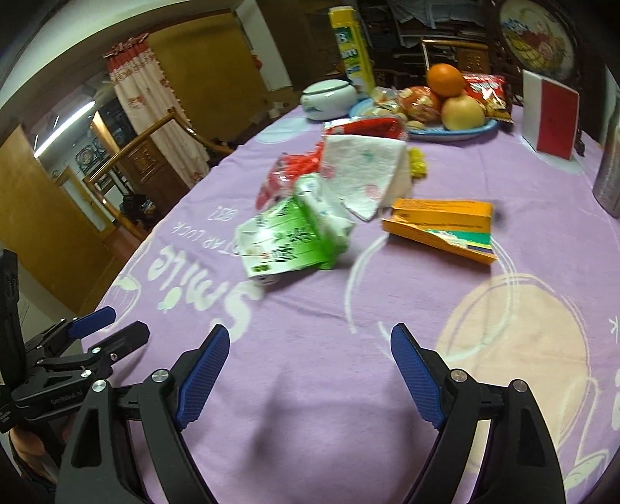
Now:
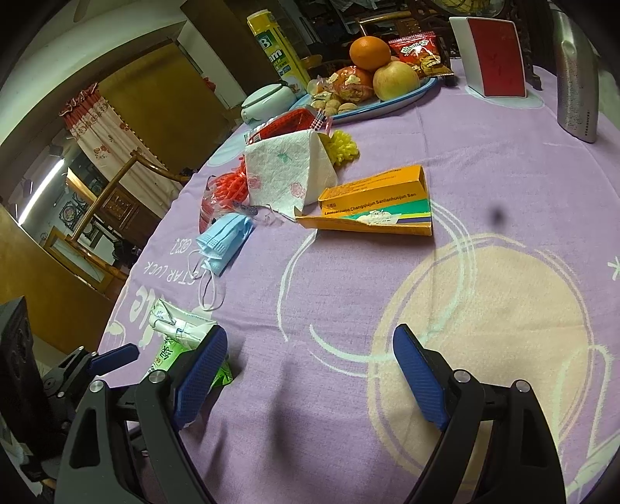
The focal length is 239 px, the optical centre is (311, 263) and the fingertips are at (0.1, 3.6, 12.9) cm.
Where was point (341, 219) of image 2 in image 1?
[423, 231]
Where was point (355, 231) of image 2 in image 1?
[426, 244]
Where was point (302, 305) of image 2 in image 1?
[372, 302]
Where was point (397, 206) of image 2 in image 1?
[465, 233]
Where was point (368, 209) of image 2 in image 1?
[438, 228]
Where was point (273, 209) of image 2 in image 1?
[343, 203]
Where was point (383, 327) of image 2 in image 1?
[446, 333]
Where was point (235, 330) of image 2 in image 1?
[295, 313]
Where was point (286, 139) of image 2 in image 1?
[377, 142]
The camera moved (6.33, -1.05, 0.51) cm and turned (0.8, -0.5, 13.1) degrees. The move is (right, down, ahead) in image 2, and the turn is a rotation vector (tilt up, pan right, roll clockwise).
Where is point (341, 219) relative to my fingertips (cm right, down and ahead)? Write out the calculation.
In image 1: (423, 231)
Lens distortion: too large to triangulate
Depth by eye ≈ 16.6 cm
Right of the camera = (x − centre x) × depth ÷ focal length = (341 − 311) × 16.6 ÷ 239 = 2.1 cm
Down from the camera = (y − centre y) × depth ÷ focal length = (219 − 263) × 16.6 ÷ 239 = -3.1 cm
Offset = (right, down, depth) − fingertips = (2.1, -3.1, 16.6) − (0.1, 3.6, 12.9) = (2.0, -6.7, 3.7) cm
Would the fingertips close on that exact spot? no
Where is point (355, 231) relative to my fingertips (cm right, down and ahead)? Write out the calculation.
In image 1: (426, 244)
Lens distortion: too large to triangulate
Depth by eye ≈ 18.1 cm
Right of the camera = (x − centre x) × depth ÷ focal length = (355 − 311) × 18.1 ÷ 239 = 3.3 cm
Down from the camera = (y − centre y) × depth ÷ focal length = (231 − 263) × 18.1 ÷ 239 = -2.4 cm
Offset = (right, down, depth) − fingertips = (3.3, -2.4, 18.1) − (0.1, 3.6, 12.9) = (3.2, -6.0, 5.2) cm
Would the fingertips close on that exact spot? no
